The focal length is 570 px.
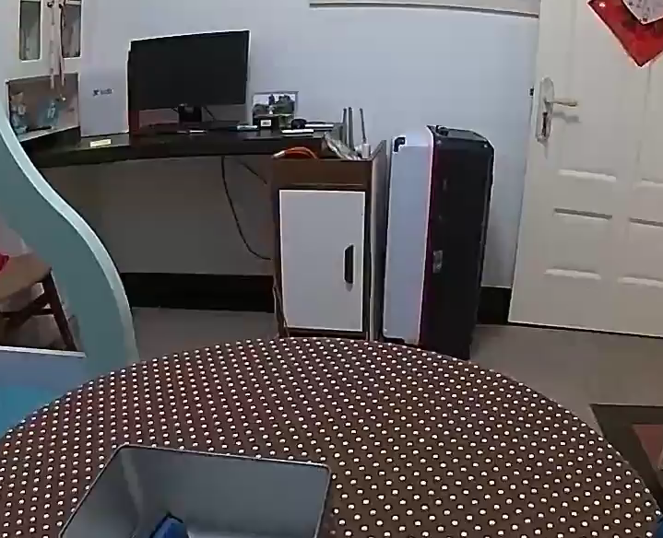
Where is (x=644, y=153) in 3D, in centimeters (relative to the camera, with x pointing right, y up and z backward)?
(119.1, 49.4, -195.6)

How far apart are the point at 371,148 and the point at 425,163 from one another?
0.388 m

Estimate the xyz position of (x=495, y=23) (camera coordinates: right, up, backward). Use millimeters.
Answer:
(596, 979, -2012)

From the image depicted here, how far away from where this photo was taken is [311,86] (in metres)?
2.176

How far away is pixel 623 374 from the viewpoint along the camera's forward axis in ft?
6.264

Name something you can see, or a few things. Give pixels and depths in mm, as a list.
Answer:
- metal tin [207, 531]: 350 mm
- desk [493, 493]: 383 mm

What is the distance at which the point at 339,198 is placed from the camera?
66.95 inches

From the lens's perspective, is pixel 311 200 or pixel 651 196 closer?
pixel 311 200

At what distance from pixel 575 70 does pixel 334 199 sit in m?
1.064

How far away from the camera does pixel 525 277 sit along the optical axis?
7.295 feet

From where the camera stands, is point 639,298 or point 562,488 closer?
point 562,488

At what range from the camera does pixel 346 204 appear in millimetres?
1706

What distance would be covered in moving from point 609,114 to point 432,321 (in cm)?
105.5

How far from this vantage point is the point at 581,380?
1.887m

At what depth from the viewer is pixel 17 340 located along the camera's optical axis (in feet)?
5.821

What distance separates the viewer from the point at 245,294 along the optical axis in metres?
2.501

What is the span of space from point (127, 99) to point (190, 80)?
316 mm

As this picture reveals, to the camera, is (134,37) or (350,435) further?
(134,37)
